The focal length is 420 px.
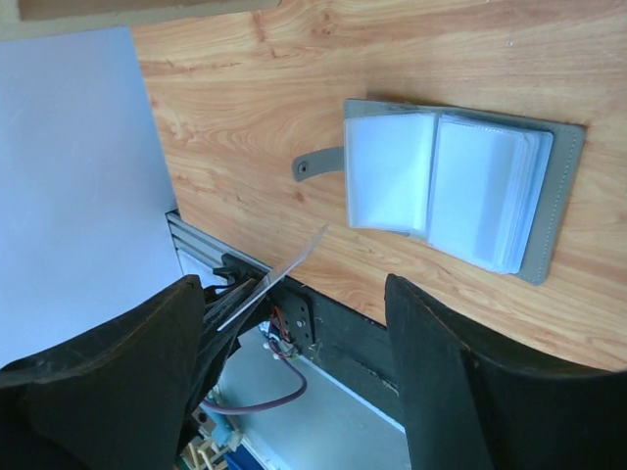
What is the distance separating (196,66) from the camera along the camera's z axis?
0.498 meters

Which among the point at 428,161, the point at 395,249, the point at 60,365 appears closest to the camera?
the point at 60,365

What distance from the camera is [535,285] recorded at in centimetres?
28.3

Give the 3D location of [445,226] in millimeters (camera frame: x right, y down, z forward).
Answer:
(92, -6, 298)

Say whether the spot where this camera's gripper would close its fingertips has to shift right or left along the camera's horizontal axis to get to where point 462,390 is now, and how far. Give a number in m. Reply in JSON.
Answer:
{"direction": "right", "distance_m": 0.041}

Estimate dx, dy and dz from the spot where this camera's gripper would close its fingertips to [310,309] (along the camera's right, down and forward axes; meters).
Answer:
(0.009, 0.072, 0.354)

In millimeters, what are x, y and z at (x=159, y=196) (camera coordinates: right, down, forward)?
(-279, -70, 747)

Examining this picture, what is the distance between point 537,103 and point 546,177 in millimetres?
42

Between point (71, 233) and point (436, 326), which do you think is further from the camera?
point (71, 233)

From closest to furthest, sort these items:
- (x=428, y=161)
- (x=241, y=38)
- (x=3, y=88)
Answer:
(x=428, y=161)
(x=241, y=38)
(x=3, y=88)

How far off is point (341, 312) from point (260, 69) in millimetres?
268

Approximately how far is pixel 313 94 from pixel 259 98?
3.32 inches

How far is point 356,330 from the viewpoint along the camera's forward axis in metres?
0.454

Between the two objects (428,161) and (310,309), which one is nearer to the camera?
(428,161)

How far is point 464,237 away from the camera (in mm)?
290

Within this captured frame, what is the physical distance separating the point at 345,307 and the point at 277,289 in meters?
0.116

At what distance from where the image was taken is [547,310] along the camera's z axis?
28.4cm

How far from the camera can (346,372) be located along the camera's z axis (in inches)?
19.68

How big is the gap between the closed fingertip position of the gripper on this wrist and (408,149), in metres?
0.183

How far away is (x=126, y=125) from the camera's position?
2.205 feet

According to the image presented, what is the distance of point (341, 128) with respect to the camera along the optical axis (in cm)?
35.9

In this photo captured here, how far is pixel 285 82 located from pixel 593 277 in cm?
28.8

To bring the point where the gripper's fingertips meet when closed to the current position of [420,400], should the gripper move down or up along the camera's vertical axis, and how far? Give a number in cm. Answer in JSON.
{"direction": "down", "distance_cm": 2.4}

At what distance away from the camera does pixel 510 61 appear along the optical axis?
24.0 centimetres

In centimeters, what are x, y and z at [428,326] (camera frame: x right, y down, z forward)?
(2.6, 2.1, 9.8)

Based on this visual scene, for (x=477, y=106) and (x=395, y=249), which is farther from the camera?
(x=395, y=249)

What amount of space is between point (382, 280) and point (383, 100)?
16.5 cm
